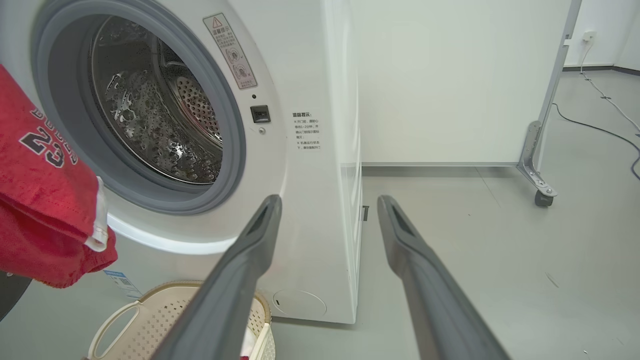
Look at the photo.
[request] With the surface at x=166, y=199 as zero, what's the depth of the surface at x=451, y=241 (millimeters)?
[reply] 273
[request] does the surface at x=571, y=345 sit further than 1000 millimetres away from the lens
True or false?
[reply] False
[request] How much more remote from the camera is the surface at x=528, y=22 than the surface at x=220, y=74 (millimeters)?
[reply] 355
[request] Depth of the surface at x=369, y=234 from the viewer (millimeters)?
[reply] 752
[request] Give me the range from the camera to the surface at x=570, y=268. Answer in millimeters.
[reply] 558
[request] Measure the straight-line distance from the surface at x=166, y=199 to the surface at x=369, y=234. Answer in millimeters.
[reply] 545
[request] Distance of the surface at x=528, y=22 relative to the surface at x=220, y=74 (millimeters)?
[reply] 846
